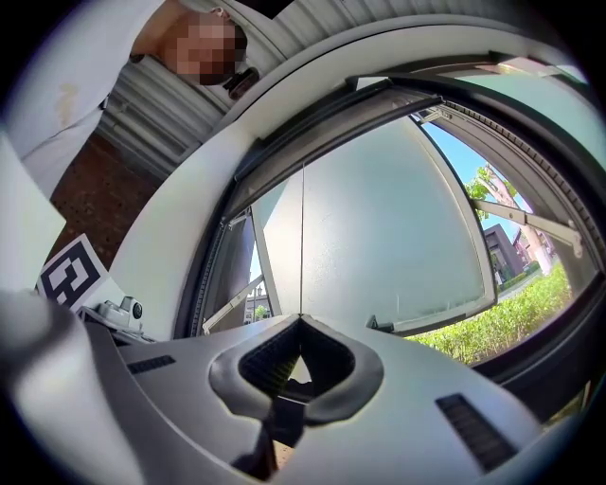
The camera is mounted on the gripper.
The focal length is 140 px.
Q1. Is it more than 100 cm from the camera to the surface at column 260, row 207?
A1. No.

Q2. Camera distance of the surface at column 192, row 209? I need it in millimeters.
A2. Approximately 491 mm.

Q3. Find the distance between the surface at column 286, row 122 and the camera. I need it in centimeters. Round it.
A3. Approximately 100 cm.

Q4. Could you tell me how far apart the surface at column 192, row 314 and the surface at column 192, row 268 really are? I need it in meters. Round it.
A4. Approximately 0.16 m.

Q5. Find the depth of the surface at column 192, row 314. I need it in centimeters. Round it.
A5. Approximately 33 cm.

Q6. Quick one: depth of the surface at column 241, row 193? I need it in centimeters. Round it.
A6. Approximately 64 cm.

